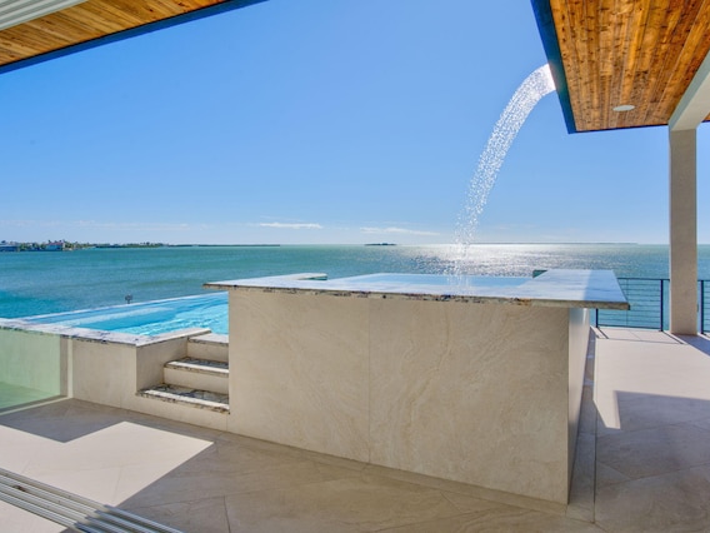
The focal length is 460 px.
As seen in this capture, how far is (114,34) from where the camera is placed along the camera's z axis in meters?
2.90

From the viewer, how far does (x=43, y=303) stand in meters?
24.8

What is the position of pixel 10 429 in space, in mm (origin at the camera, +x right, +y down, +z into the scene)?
(-2181, 1033, 2825)

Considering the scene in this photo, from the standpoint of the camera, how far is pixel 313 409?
2.50 m

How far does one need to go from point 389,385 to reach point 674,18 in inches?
122

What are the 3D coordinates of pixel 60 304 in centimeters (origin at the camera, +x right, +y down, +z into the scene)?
(-1613, 209, 2452)

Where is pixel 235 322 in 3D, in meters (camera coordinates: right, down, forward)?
(-0.72, 0.33, 2.72)

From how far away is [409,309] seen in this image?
88.0 inches

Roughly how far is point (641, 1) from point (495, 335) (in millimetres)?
2404

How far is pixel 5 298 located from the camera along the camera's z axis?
25.6 meters

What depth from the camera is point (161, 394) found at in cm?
309

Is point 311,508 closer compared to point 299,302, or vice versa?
point 311,508

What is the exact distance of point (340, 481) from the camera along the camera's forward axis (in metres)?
2.18

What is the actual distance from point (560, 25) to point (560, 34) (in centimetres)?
15

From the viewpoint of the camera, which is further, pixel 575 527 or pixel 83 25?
pixel 83 25

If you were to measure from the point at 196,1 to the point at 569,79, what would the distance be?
336 cm

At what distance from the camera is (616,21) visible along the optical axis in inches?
124

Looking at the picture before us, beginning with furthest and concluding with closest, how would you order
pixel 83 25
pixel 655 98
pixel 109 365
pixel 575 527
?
1. pixel 655 98
2. pixel 109 365
3. pixel 83 25
4. pixel 575 527

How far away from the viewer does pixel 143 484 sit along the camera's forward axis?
213 cm

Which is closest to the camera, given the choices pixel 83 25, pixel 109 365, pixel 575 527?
pixel 575 527

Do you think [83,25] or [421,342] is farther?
[83,25]

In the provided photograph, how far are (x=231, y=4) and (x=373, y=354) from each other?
2091 mm

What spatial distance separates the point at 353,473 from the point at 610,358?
359 centimetres
